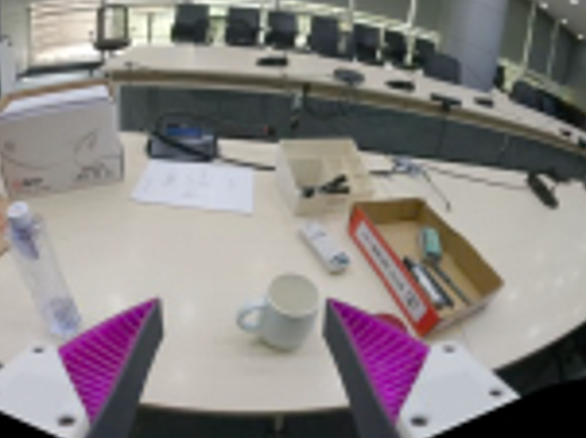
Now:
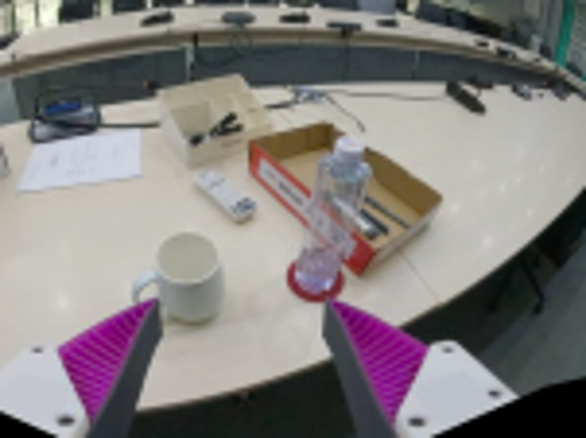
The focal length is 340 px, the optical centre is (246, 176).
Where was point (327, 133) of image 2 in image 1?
[419, 208]
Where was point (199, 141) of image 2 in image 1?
[311, 195]
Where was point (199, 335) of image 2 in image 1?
[282, 360]
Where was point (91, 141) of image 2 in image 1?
[207, 170]
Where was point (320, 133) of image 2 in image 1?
[412, 207]
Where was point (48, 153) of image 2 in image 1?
[164, 170]
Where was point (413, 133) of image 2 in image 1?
[491, 219]
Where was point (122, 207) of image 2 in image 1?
[231, 237]
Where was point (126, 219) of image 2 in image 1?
[233, 248]
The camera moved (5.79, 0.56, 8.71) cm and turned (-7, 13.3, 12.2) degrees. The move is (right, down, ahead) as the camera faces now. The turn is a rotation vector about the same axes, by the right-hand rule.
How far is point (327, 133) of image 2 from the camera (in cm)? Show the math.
In image 1: (419, 208)
Lens distortion: too large to triangulate
Estimated depth ≈ 77.8 cm
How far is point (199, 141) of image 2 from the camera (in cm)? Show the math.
In image 1: (311, 195)
Lens distortion: small
Corrected for the turn = (311, 195) rotated by (7, -13.3, -12.2) degrees = (230, 148)
Shift in x = 230 - 199 = 31 px
Pixels from centre = 230 - 246 = -16 px
Depth = (focal length · move right - pixels from centre · move ahead) / shift = (340 · 5.79 - (-16) · 8.71) / 31 = (1968.6 - (-139.36)) / 31 = 2107.96 / 31 = 68.0 cm
